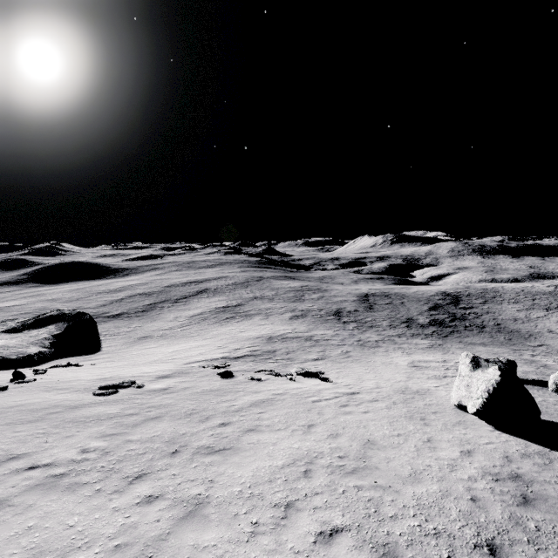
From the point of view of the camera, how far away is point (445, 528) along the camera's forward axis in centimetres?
597

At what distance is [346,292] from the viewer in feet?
223

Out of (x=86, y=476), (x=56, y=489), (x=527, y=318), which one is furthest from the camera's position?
(x=527, y=318)

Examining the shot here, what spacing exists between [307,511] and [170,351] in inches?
1020

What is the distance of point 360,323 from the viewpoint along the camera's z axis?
144 ft

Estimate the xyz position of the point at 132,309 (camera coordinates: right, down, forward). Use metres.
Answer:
(-33.37, 6.87, 63.75)

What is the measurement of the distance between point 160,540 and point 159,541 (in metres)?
0.04

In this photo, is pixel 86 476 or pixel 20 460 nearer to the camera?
pixel 86 476

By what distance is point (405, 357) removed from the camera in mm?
26562

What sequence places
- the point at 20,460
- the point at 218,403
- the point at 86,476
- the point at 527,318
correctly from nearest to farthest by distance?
the point at 86,476 → the point at 20,460 → the point at 218,403 → the point at 527,318

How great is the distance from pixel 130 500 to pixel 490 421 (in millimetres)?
12918

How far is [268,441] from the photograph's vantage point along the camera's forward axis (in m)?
9.40

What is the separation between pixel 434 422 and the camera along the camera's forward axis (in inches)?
434

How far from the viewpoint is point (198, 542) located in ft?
18.1

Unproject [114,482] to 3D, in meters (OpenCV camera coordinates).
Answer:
(-4.27, 5.29, 7.25)

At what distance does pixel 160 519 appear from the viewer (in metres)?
6.06

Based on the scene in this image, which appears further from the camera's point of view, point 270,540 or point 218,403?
point 218,403

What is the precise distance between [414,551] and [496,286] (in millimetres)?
85783

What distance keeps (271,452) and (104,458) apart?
499 cm

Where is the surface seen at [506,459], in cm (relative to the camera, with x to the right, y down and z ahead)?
(700, 553, 857)

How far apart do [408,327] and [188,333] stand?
33437 mm

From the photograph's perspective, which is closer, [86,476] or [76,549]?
[76,549]

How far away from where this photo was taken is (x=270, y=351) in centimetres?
2738
